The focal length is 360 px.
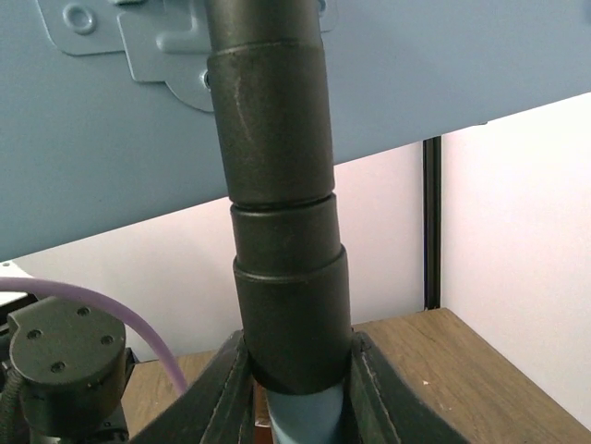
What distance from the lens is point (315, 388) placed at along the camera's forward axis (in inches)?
3.00

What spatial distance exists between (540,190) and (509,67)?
505 millimetres

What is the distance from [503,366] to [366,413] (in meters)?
0.71

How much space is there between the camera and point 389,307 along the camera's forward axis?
898mm

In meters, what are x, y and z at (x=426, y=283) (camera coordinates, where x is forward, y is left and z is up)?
(0.888, -0.327, -0.152)

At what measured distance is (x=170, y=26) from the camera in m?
0.08

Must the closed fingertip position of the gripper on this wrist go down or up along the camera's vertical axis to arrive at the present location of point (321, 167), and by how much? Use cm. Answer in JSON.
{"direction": "up", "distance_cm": 4.5}

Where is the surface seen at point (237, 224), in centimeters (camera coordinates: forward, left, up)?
(7.2, 1.1, 0.0)

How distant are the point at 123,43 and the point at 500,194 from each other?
0.67 metres

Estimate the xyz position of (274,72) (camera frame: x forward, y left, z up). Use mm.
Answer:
(60, 3, 25)

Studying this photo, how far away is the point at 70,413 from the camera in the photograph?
199mm

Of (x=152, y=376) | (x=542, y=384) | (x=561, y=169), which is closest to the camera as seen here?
(x=561, y=169)

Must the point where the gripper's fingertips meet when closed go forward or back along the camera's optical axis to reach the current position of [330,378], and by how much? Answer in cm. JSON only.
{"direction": "back", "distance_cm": 1.8}

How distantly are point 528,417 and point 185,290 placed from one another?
0.67 m

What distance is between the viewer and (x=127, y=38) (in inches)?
3.08

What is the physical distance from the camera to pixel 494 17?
11.1cm

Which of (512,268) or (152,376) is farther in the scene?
(152,376)

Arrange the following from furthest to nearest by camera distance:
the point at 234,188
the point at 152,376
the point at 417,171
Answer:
the point at 417,171 > the point at 152,376 > the point at 234,188

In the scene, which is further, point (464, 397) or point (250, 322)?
point (464, 397)

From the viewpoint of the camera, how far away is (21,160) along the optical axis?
0.08 meters

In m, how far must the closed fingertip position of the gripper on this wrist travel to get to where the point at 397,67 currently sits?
0.09

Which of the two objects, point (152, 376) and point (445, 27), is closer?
point (445, 27)

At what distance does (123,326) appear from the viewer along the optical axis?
216mm

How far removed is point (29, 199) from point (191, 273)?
0.75 metres

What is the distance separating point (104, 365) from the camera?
0.20 m

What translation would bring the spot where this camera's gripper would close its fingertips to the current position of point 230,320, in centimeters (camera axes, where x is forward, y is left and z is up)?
(74.8, 15.0, -19.6)

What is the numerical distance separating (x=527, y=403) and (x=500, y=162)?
0.39 m
